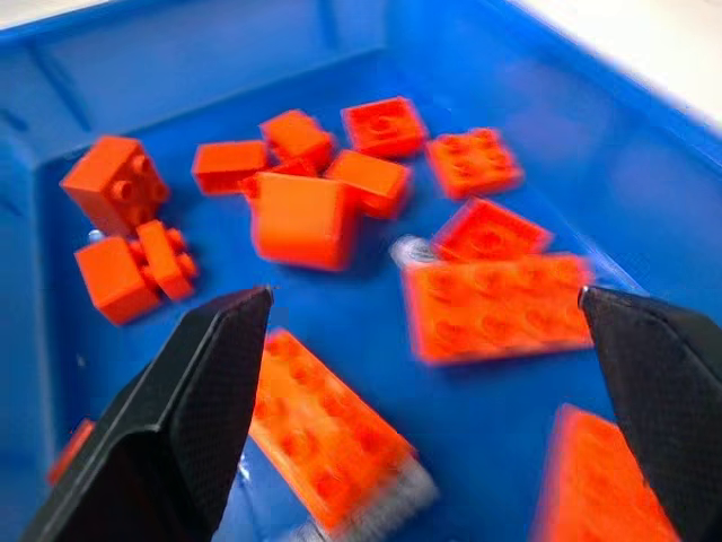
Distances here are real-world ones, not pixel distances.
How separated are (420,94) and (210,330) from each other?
0.20 metres

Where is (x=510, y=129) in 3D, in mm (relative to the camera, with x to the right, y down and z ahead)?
(68, -62, 195)

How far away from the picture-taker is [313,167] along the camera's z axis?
0.20 m

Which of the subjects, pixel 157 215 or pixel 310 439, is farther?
pixel 157 215

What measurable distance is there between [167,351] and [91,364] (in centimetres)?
11.6

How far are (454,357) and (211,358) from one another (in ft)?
0.30

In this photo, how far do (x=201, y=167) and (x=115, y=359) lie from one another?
8.8 cm

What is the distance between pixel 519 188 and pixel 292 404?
13.5cm

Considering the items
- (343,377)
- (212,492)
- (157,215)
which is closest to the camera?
(212,492)

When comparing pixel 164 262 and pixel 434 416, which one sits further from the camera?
pixel 164 262

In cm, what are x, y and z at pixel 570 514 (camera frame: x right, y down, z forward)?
(5.4, 6.1, 11.1)

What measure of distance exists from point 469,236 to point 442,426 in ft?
0.25

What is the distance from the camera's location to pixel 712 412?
0.206 ft

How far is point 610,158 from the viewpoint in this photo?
15.3 cm

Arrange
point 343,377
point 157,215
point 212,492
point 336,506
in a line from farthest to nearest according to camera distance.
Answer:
point 157,215 > point 343,377 > point 336,506 > point 212,492

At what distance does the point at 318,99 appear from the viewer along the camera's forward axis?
238 mm

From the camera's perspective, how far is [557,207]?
18.5 centimetres

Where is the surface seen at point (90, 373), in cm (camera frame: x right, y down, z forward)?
(-9.5, 3.7, 15.8)

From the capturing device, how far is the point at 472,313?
14.6 centimetres

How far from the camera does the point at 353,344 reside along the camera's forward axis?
0.508ft

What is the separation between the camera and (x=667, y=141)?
13.2 centimetres

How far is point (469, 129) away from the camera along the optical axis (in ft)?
0.71

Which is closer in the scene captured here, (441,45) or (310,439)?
(310,439)
